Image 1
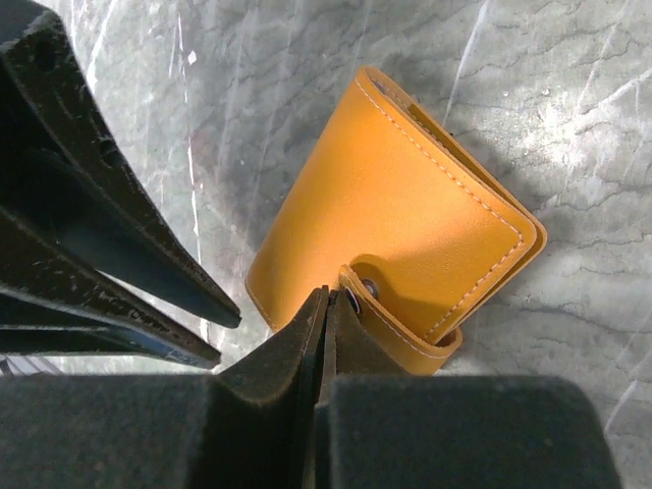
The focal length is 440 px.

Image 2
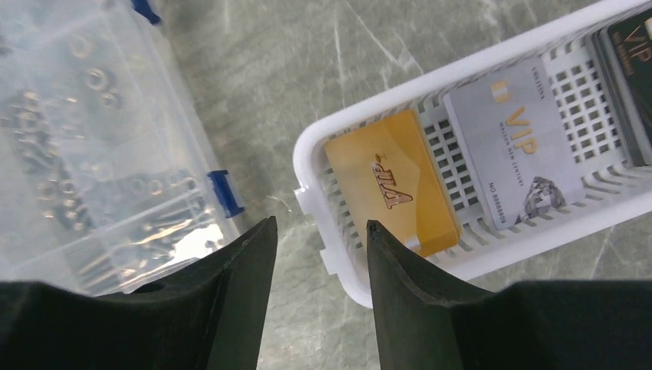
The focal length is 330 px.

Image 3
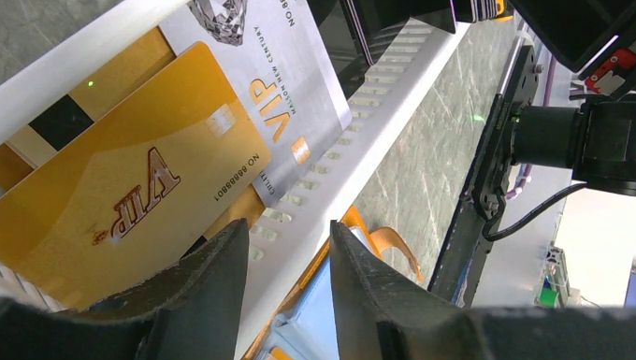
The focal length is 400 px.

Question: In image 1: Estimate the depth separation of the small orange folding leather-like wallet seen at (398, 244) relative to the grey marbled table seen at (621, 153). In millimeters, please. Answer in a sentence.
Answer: The small orange folding leather-like wallet seen at (398, 244) is farther from the camera than the grey marbled table seen at (621, 153) by 29 mm.

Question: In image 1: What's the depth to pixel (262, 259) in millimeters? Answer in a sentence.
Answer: Pixel (262, 259) appears at a camera distance of 181 mm.

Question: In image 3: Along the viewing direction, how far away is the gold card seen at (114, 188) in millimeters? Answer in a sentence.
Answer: The gold card seen at (114, 188) appears at a camera distance of 115 mm.

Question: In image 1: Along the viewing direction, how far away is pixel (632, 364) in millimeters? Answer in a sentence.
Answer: The scene depth at pixel (632, 364) is 107 mm.

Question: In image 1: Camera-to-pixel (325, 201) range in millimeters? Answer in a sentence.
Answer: From where the picture was taken, pixel (325, 201) is about 150 mm away.

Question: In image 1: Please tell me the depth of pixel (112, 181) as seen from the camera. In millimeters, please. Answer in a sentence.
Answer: From the lens, pixel (112, 181) is about 142 mm away.

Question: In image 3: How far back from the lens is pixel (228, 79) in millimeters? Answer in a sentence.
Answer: Looking through the camera, pixel (228, 79) is about 140 mm away.

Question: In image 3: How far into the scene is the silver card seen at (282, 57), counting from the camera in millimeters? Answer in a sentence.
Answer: In camera coordinates, the silver card seen at (282, 57) has a depth of 156 mm.

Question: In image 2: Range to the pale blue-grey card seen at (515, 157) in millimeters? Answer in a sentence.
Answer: The camera's distance to the pale blue-grey card seen at (515, 157) comes out to 190 mm.

